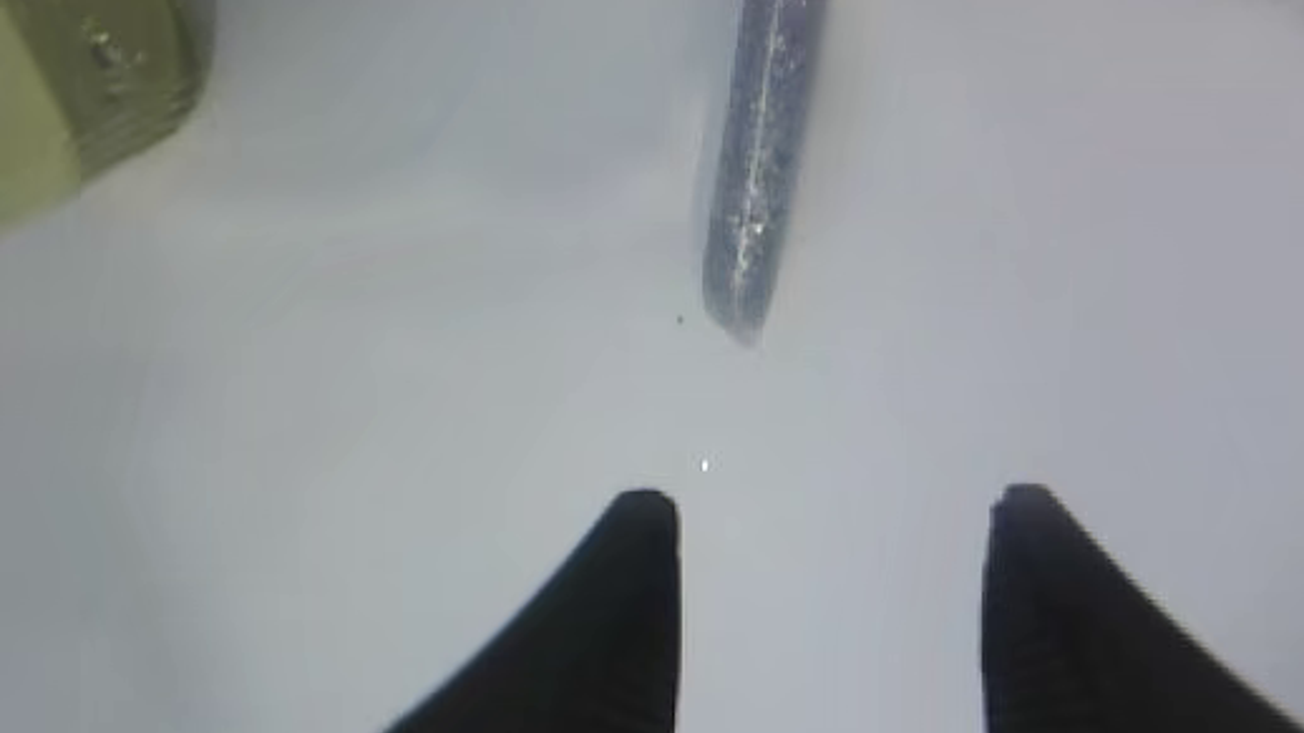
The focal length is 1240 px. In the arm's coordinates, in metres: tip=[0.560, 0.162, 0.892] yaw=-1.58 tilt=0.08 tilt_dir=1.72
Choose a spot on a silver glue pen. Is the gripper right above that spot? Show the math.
Silver glue pen: at (771, 64)
Spot straight below the gripper: (875, 182)
Offset right in the picture ≈ -0.019 m
Offset up in the picture ≈ 0.024 m
Picture right, in the arm's axes = (cos(yaw), sin(yaw)) = (cos(-1.58), sin(-1.58)) = (-0.009, -1.000)
Picture up, in the arm's axes = (-sin(yaw), cos(yaw)) = (1.000, -0.009)
Move = offset right * picture right + offset up * picture up = -0.019 * (-0.009, -1.000) + 0.024 * (1.000, -0.009) = (0.024, 0.019) m
Target = tip + move = (0.560, 0.162) + (0.024, 0.019) = (0.584, 0.181) m
Length of the move = sqrt(0.024^2 + 0.019^2) = 0.031 m
Lined up (within 0.02 m)? 0.031 >= 0.02, so no
